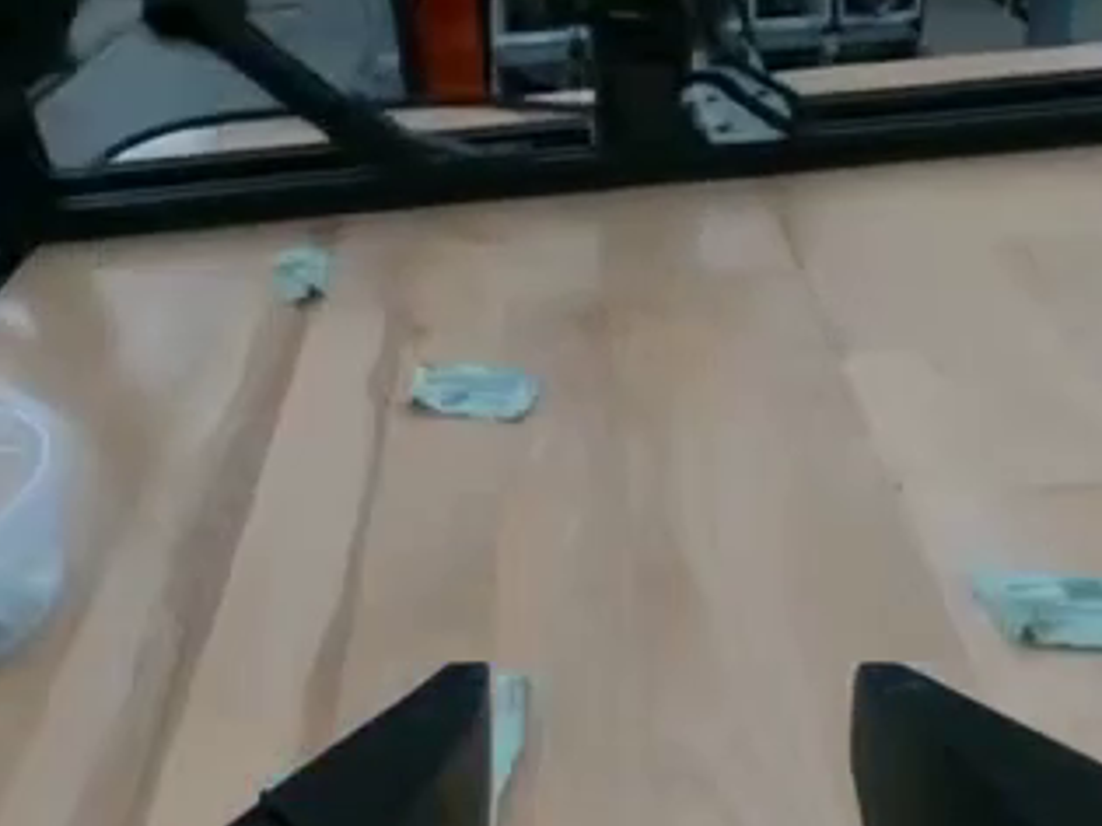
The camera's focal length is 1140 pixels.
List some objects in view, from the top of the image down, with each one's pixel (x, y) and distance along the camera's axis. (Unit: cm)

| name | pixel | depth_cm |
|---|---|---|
| green paper packet | [302, 271] | 58.5 |
| green paper packet | [491, 393] | 47.1 |

